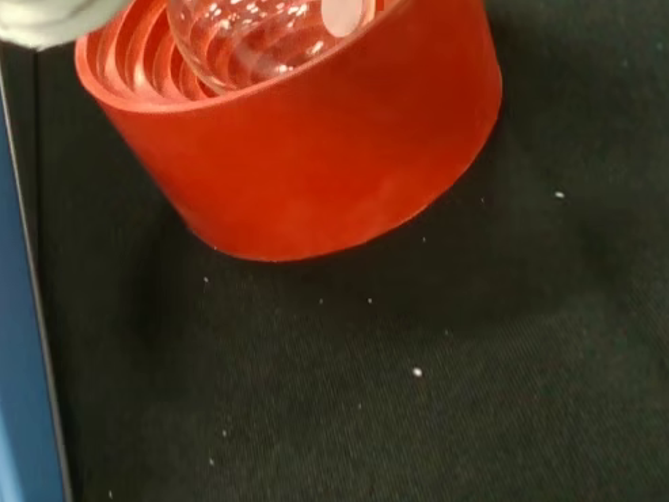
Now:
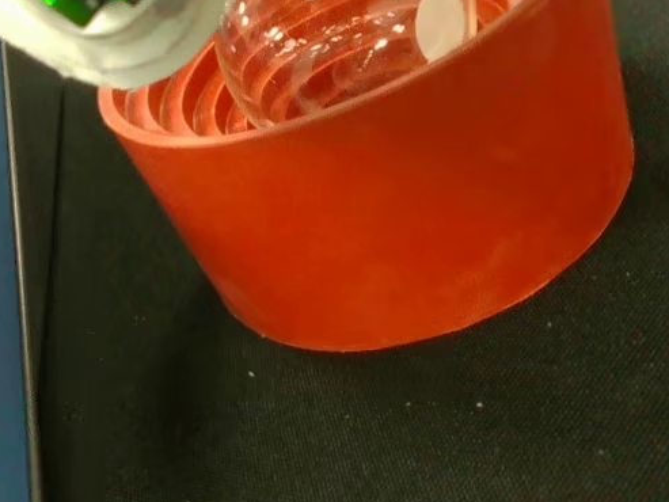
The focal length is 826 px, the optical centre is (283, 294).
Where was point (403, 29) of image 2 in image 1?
[314, 10]
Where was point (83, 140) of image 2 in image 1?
[58, 69]
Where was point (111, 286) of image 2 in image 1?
[92, 207]
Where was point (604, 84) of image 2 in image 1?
[468, 53]
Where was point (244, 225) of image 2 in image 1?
[194, 170]
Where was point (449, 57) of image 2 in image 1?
[340, 47]
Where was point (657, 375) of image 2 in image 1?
[491, 277]
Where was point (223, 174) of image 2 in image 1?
[175, 133]
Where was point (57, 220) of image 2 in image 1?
[41, 146]
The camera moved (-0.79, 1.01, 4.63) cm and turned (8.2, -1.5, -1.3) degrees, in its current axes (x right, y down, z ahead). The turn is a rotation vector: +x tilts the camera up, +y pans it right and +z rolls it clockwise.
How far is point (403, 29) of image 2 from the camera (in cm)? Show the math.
In image 1: (314, 10)
Lens distortion: small
Without the rotation = (314, 10) rotated by (-8.2, 1.5, 1.3) degrees = (339, 137)
Disparity in y = 137 - 29 = 108 px
Pixels from centre = 137 - 294 = -157 px
Depth = (focal length * move down - pixels from centre * move ahead) / disparity = (826 * 1.01 - (-157) * 4.63) / 108 = (834.26 - (-726.91)) / 108 = 1561.17 / 108 = 14.5 cm
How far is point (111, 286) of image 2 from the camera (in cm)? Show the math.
In image 1: (92, 207)
Lens distortion: small
Without the rotation = (92, 207) rotated by (-8.2, 1.5, 1.3) degrees = (116, 322)
Disparity in y = 322 - 286 = 36 px
Pixels from centre = 322 - 294 = 28 px
Depth = (focal length * move down - pixels from centre * move ahead) / disparity = (826 * 1.01 - 28 * 4.63) / 36 = (834.26 - 129.64) / 36 = 704.62 / 36 = 19.6 cm
